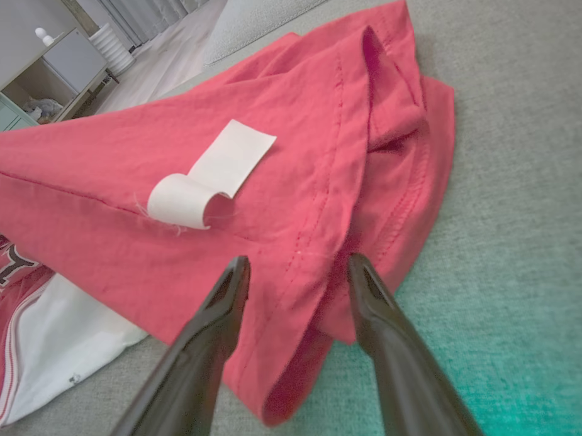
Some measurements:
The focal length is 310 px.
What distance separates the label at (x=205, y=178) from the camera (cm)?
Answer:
Roughly 13.8 centimeters from the viewpoint.
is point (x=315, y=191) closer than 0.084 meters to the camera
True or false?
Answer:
false
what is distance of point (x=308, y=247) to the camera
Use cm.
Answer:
Estimated at 10.6 centimeters.
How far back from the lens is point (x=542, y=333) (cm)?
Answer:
About 7.7 centimeters from the camera.
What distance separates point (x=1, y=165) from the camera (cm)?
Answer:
It's about 15.9 centimeters away.
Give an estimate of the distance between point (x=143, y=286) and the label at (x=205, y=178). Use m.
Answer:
Looks like 0.054 meters.
